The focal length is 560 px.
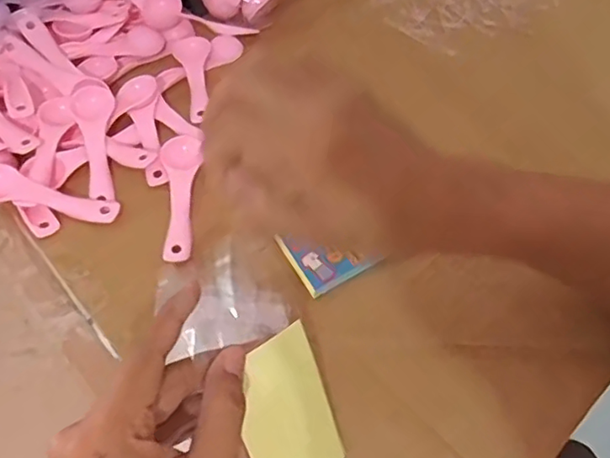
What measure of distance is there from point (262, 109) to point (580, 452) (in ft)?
1.617

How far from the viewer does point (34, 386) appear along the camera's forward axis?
37.1 centimetres

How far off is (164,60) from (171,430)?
36.8cm

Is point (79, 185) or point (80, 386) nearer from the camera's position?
point (80, 386)

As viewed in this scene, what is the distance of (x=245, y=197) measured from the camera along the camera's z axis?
0.276m

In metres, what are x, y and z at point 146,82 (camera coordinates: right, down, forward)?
(-0.138, -0.129, 0.490)

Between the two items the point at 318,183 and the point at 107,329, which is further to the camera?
the point at 107,329

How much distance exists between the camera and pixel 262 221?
0.279 m

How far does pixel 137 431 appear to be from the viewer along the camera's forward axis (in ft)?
0.788

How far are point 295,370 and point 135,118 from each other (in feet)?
0.908

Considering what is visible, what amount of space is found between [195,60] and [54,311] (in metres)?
0.259

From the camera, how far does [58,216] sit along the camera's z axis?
440 mm

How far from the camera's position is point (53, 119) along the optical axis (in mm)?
480

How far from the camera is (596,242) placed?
34.8 cm

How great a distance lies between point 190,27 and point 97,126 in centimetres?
15.6

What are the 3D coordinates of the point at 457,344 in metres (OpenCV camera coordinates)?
(0.105, 0.079, 0.389)

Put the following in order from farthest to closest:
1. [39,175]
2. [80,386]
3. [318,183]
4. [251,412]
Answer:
[39,175] > [80,386] > [251,412] > [318,183]

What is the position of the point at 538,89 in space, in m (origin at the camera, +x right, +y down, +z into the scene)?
(0.212, -0.127, 0.505)

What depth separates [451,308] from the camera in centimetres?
39.8

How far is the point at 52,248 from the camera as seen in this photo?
1.403 feet

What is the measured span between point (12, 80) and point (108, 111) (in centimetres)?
8.8

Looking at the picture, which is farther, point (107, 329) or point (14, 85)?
point (14, 85)

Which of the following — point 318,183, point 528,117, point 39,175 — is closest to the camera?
point 318,183
